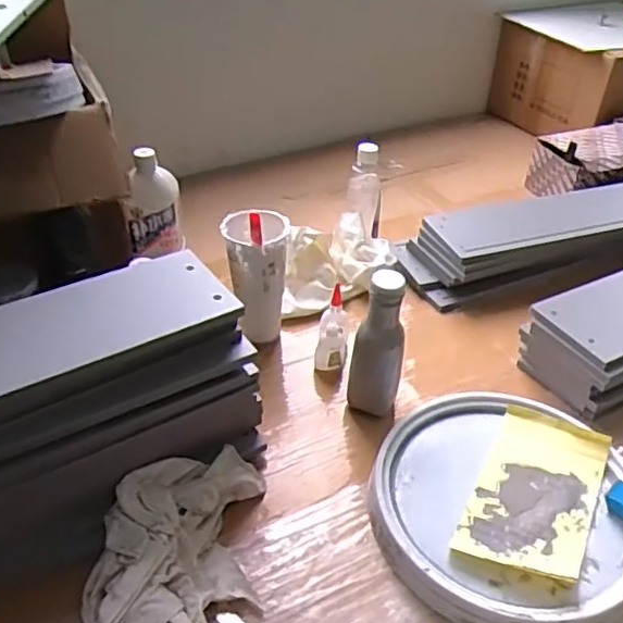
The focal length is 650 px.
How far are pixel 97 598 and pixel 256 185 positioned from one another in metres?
0.853

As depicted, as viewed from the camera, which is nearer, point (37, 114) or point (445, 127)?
point (37, 114)

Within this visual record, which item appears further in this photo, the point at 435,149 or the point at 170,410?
the point at 435,149

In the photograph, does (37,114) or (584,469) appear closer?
(584,469)

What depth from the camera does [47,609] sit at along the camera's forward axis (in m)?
0.598

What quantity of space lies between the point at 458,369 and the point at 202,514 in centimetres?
44.4

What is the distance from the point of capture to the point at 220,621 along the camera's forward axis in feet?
1.982

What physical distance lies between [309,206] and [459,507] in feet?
2.289

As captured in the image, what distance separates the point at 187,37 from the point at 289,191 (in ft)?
1.117

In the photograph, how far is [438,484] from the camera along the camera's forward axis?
71.8cm

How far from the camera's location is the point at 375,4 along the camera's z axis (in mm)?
1473

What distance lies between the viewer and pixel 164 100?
1.197 meters

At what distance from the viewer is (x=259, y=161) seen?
138.5 centimetres

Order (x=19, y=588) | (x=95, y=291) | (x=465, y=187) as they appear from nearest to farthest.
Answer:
(x=19, y=588)
(x=95, y=291)
(x=465, y=187)

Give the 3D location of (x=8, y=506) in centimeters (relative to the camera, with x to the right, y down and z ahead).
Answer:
(-26.9, 17.3, 58.2)

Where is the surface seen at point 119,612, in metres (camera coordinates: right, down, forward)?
(-0.169, 0.265, 0.573)

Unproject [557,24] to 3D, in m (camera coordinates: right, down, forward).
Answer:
(0.562, -0.656, 1.486)

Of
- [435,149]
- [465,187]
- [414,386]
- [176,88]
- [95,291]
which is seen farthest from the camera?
[435,149]

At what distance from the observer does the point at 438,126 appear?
5.235ft

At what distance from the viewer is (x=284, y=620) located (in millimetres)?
610

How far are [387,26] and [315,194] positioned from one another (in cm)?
50.1

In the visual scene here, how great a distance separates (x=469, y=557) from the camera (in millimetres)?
648

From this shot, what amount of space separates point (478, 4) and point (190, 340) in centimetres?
129.9
